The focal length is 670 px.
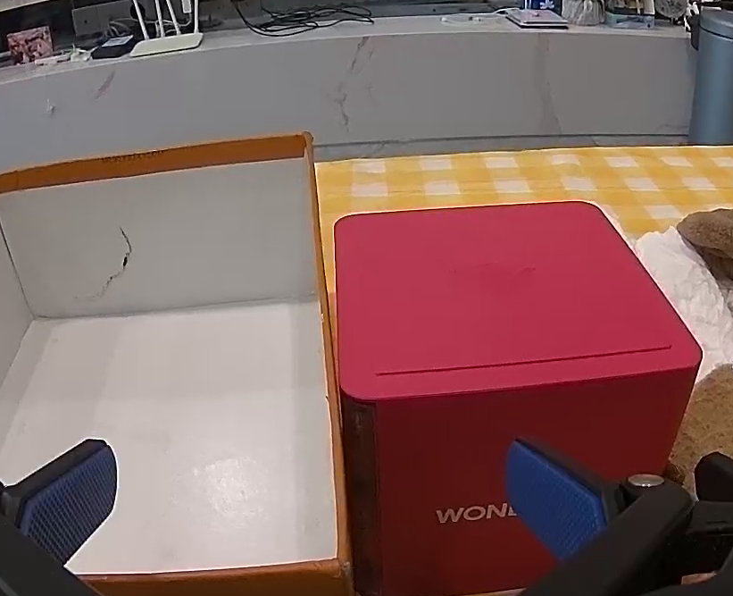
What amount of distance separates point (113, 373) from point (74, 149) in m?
1.55

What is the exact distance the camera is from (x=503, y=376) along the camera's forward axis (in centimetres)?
20.1

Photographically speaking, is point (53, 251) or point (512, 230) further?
point (53, 251)

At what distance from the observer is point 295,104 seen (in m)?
1.68

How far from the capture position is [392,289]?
0.795 feet

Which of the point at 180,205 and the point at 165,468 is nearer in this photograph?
the point at 165,468

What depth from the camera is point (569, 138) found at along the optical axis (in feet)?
5.79

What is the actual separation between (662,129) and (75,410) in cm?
182.9

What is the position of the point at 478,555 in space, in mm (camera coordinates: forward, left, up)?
(237, -44, -97)

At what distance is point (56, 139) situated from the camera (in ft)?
5.50

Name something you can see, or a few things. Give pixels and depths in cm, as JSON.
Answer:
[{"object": "red cube box", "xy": [513, 335], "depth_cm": 21.8}, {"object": "open orange box", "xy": [151, 163], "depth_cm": 37.5}, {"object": "marble TV bench", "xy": [308, 85], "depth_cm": 165.9}]

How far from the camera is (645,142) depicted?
1761 mm

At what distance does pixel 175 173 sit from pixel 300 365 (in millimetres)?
135

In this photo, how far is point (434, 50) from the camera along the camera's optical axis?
162.5cm

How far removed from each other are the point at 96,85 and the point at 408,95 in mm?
832

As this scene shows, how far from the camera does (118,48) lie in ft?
5.43

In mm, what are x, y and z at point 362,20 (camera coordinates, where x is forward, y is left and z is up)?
(1731, 0, 767)
